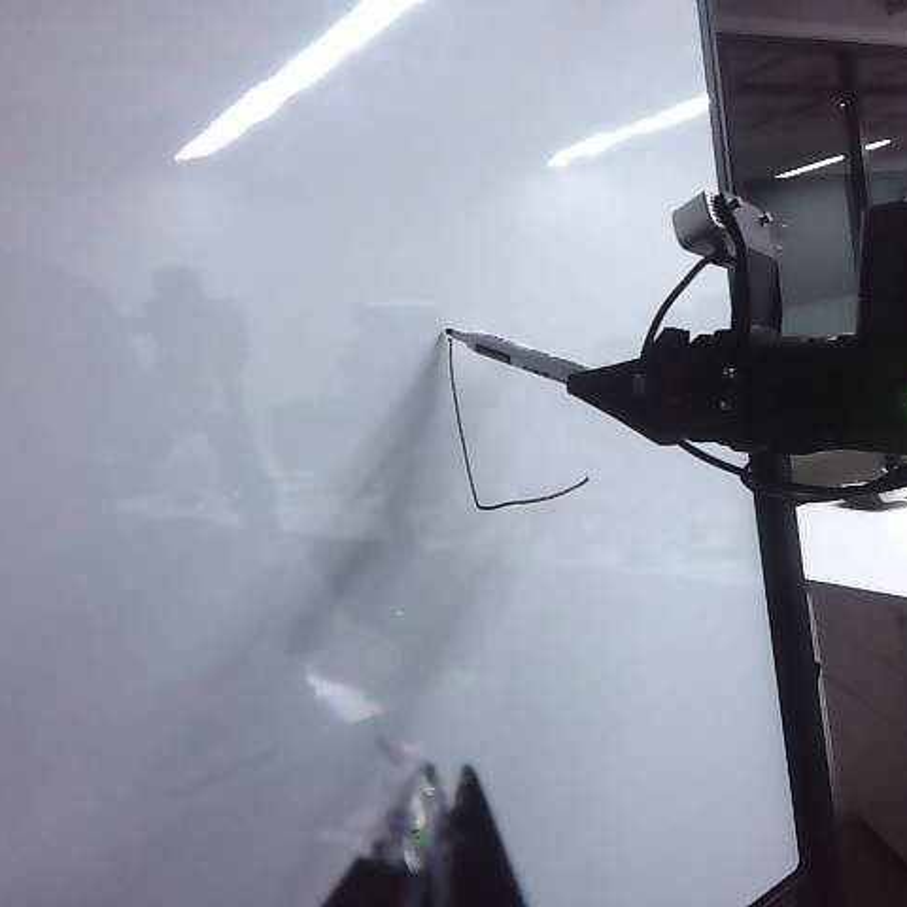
Depth-wise, along the approach, the whiteboard @ (x=218, y=596) lies in front of the fingers by 29 cm.
Centering the tool tip on the whiteboard @ (x=218, y=596) calls for a sideways translation of 16 cm left.
